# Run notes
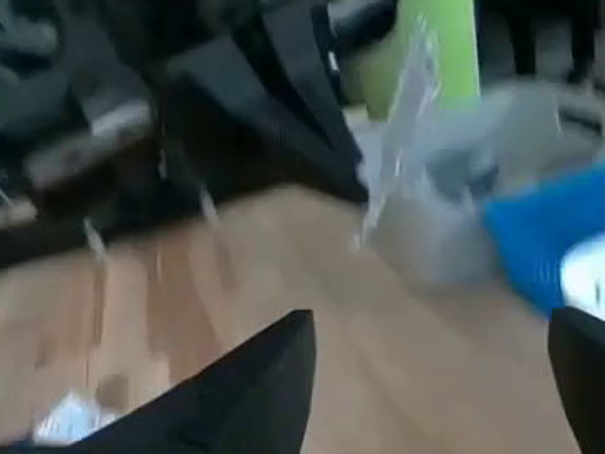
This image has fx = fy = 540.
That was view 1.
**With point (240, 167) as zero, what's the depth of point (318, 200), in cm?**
30.9 centimeters

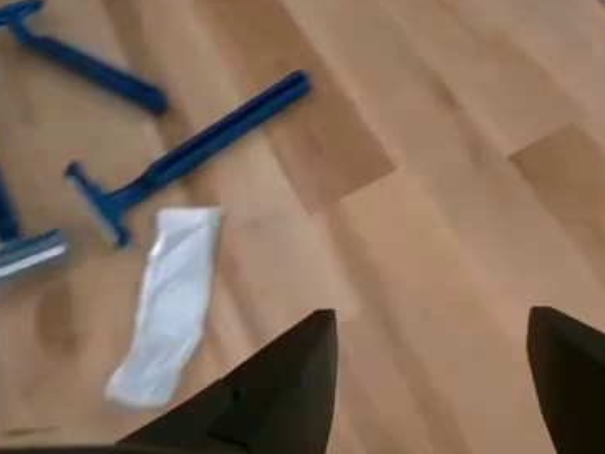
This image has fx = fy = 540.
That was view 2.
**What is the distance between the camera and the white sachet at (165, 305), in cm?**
22.6 centimeters

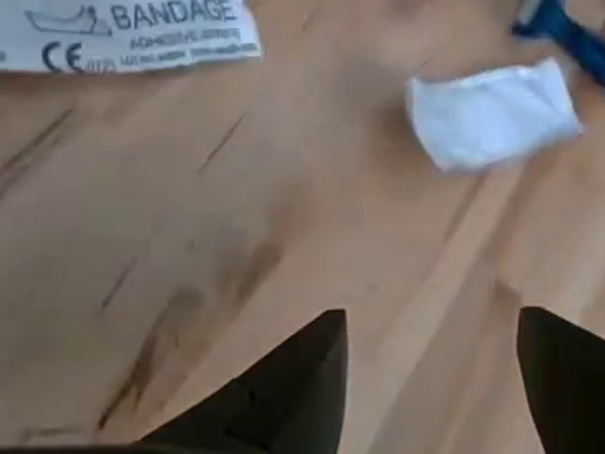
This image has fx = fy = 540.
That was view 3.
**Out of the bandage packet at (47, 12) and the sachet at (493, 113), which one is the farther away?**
the sachet

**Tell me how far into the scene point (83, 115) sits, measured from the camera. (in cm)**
11.7 centimeters

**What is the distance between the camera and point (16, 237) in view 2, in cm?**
25.2 centimeters

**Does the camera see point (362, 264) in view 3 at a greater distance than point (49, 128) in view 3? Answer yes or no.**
yes

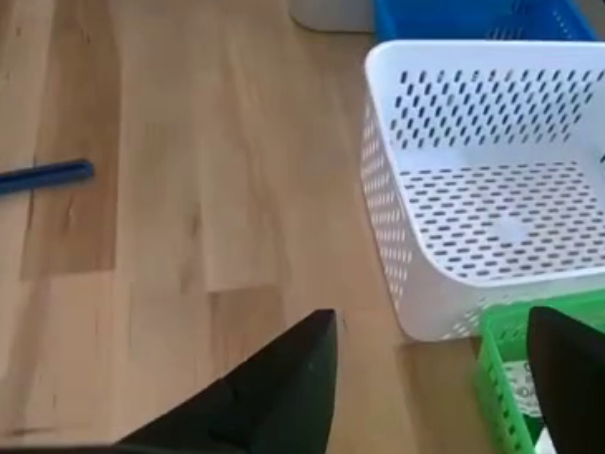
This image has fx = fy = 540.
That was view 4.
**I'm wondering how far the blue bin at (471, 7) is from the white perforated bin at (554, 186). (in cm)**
15.5 centimeters

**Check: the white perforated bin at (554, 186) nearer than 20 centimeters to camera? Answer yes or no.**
no

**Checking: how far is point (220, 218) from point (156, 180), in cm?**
4.6 centimeters

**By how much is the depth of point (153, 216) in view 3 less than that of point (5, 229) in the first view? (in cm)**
43.6 centimeters

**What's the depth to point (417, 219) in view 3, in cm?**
14.5 centimeters

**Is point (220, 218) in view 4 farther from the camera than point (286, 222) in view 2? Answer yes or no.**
yes

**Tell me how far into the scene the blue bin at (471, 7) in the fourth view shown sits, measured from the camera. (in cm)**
39.4 centimeters

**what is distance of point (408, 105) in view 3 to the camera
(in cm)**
15.3 centimeters

